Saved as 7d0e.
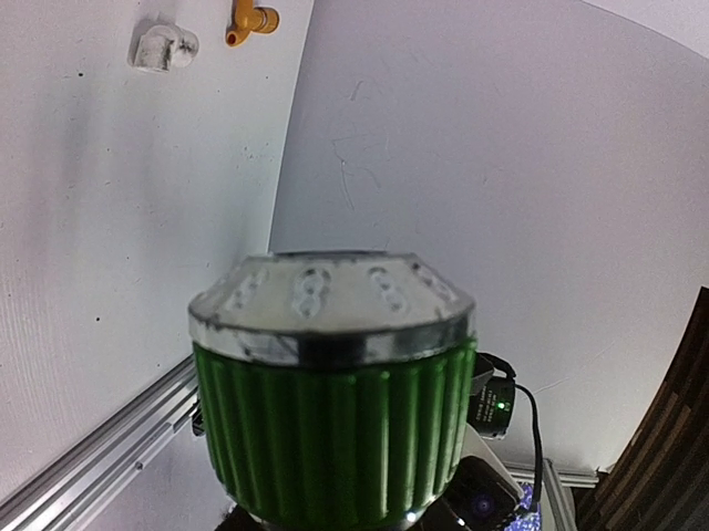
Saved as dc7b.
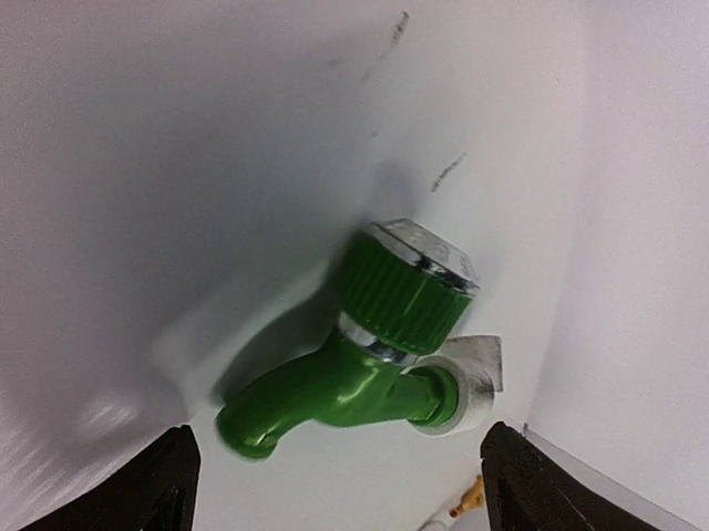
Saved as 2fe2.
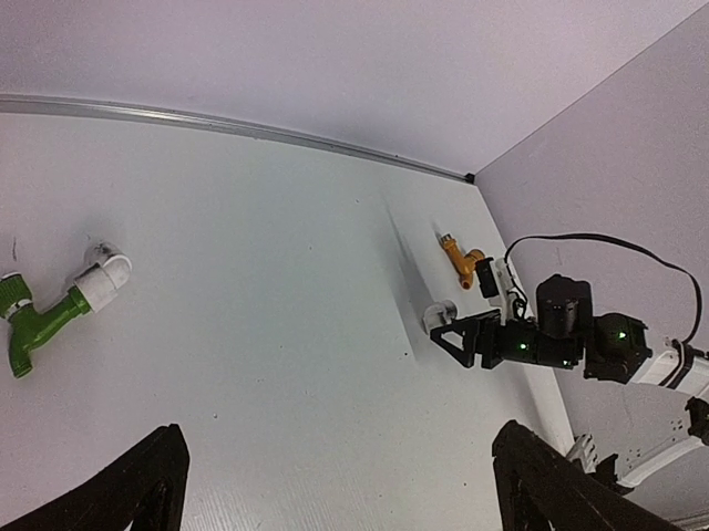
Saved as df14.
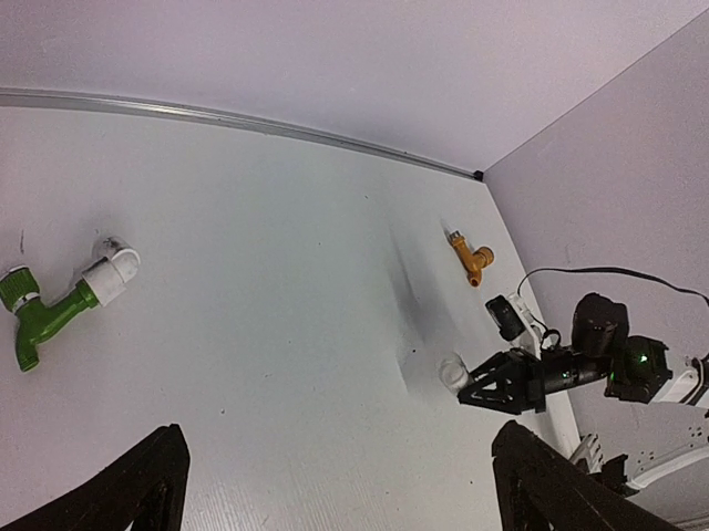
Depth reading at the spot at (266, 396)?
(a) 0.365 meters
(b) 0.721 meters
(a)
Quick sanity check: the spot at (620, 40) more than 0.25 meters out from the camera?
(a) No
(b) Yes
(b)
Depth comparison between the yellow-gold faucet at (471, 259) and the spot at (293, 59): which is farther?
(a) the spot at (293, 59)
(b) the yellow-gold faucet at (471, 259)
(b)
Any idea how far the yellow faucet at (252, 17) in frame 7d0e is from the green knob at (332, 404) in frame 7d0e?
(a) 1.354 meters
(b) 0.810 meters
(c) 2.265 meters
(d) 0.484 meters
(d)
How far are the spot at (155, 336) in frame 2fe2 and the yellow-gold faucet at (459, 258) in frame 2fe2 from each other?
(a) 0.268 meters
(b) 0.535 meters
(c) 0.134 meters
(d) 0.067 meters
(b)
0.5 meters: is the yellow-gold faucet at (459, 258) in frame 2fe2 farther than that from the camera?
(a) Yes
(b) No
(a)
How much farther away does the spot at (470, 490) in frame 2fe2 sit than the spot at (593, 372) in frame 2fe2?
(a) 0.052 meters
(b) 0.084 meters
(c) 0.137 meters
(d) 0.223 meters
(b)
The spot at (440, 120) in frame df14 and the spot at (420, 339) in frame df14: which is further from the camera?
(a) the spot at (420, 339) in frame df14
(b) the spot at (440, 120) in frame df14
(b)
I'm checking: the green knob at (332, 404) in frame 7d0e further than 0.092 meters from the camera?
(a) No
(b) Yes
(a)
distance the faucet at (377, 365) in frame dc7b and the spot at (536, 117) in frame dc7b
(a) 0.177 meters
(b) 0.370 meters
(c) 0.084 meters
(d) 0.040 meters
(a)
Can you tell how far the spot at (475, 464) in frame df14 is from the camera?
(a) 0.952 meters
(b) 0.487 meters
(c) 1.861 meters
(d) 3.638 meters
(b)
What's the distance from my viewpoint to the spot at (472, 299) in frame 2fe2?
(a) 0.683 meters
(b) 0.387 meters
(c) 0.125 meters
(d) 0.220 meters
(a)
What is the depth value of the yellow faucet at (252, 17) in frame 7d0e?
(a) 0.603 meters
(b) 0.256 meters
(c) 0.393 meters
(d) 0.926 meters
(c)
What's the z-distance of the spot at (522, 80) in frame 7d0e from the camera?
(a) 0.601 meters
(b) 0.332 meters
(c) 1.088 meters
(a)
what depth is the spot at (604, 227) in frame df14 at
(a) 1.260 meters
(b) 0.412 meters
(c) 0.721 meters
(c)
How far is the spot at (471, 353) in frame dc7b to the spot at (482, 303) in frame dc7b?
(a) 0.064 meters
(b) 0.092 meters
(a)
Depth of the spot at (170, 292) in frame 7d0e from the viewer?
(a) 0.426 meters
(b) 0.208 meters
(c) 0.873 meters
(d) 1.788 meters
(a)
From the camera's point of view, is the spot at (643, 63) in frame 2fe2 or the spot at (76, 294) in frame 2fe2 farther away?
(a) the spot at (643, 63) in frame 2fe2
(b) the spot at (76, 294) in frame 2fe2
(a)
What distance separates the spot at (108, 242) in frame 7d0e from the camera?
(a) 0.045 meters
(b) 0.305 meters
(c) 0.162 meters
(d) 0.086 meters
(b)
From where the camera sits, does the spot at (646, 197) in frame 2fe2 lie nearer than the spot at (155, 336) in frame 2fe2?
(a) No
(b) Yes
(a)
